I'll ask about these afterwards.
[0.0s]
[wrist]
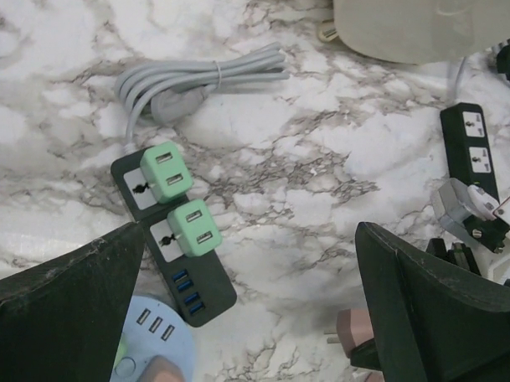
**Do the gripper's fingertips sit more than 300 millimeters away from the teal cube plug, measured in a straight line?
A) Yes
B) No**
B

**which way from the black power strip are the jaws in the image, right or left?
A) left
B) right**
A

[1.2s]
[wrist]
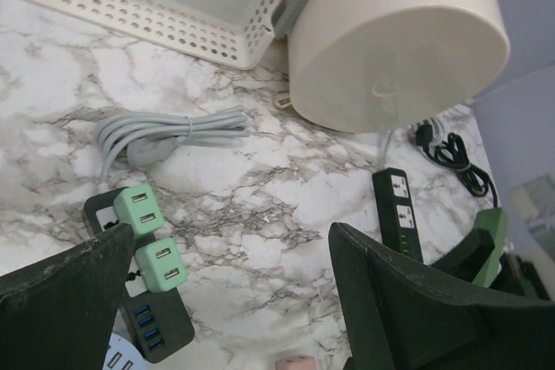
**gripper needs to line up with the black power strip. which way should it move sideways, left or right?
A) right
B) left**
A

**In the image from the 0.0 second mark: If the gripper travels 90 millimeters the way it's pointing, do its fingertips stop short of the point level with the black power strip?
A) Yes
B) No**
A

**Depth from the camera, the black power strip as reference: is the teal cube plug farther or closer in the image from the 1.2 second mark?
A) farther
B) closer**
B

